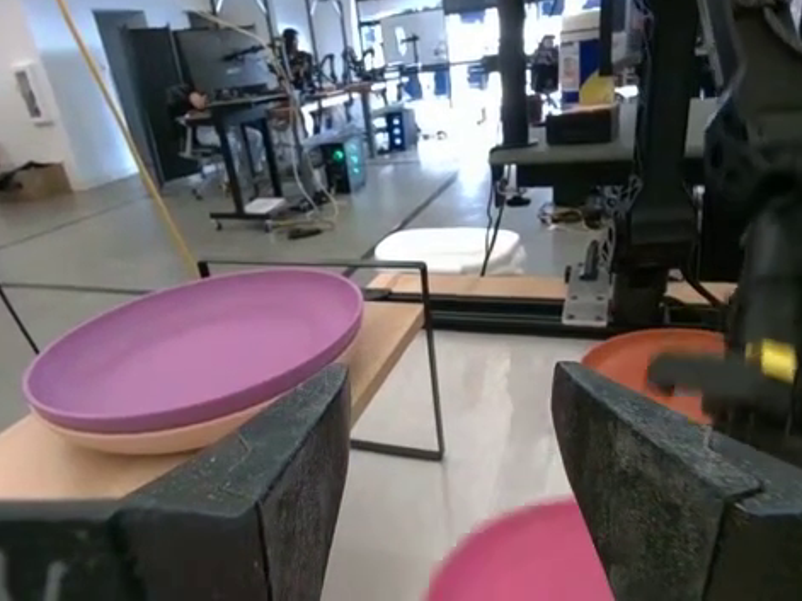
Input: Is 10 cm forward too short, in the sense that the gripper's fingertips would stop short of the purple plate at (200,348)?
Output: Yes.
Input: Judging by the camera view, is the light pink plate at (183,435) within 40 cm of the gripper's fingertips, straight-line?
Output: Yes.
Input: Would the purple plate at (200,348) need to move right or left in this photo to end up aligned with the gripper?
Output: right
